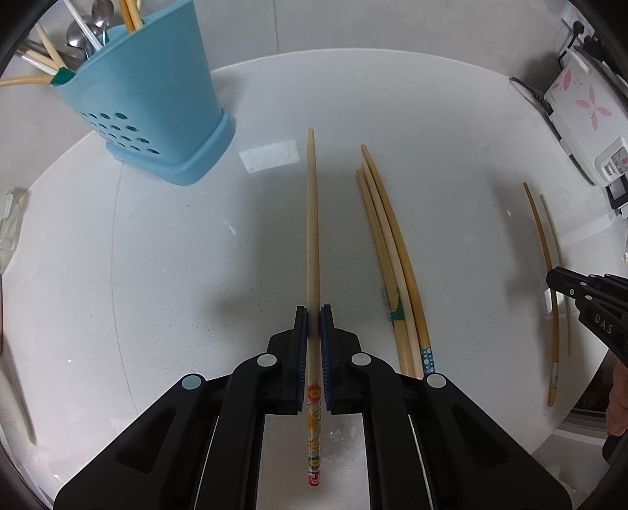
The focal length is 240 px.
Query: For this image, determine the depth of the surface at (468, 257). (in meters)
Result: 0.163 meters
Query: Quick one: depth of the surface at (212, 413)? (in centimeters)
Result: 6.2 centimeters
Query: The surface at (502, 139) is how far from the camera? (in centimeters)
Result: 20.2 centimeters
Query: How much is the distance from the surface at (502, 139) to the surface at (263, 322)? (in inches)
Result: 13.2 inches
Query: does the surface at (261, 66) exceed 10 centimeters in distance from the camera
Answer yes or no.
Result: yes
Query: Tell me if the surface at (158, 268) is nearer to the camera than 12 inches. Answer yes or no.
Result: yes
